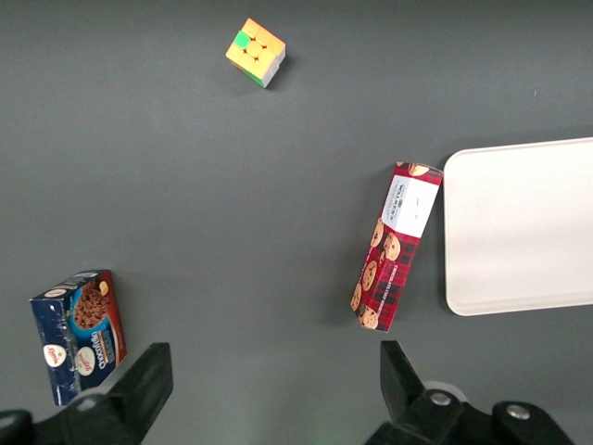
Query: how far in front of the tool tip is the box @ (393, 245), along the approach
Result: Close to 313 millimeters.
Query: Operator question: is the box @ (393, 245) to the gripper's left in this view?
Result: No
